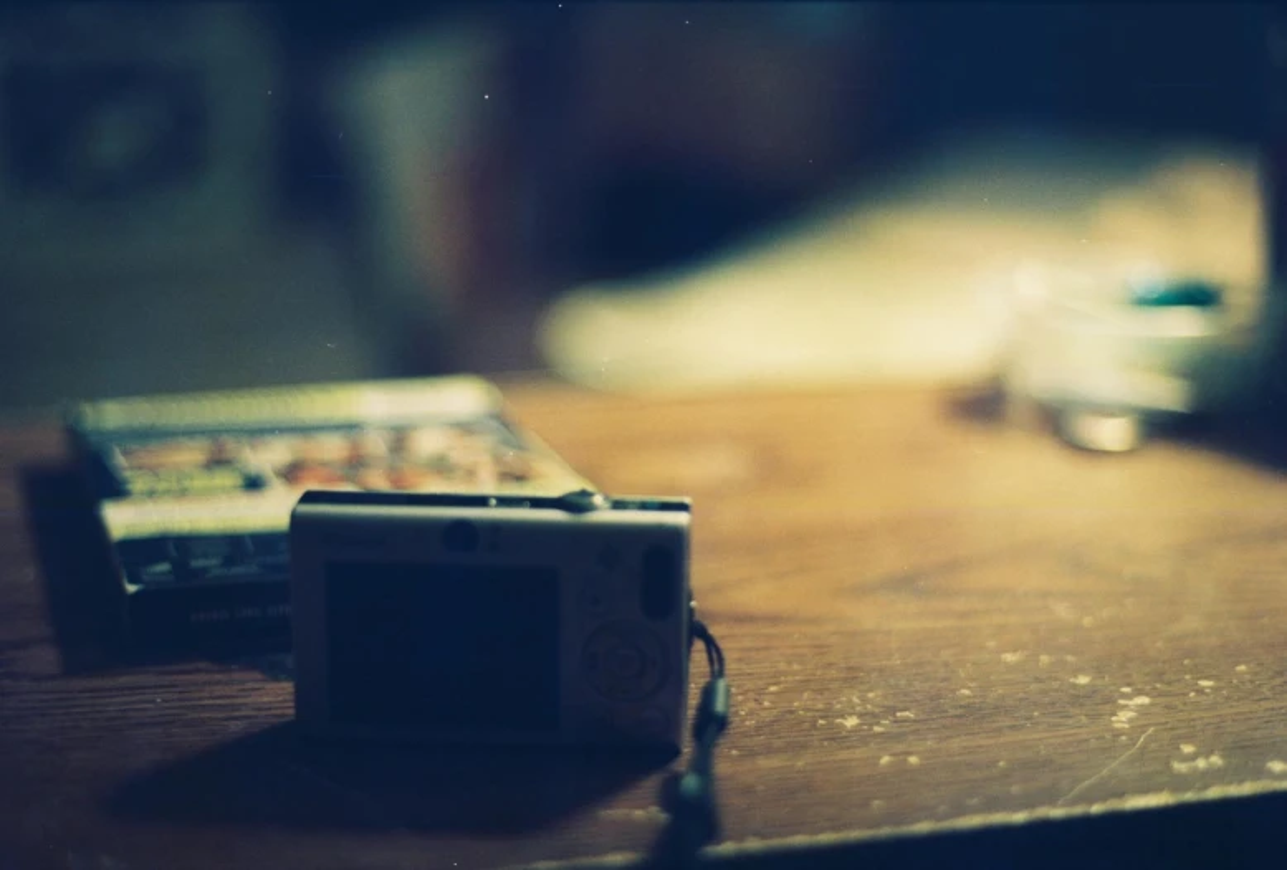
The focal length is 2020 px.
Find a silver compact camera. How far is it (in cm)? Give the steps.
Pixel: (492, 617)
Opposite edges: (293, 611), (690, 624)
Size in pixels = sqrt((690 - 293)^2 + (624 - 611)^2) = 397 px
Real size ≈ 8.5 cm
Distance = focal length * real size / size in pixels = 2020 * 8.5 / 397 = 43.2 cm
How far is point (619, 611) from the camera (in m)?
0.429
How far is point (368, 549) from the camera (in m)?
0.431
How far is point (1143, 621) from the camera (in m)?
0.516
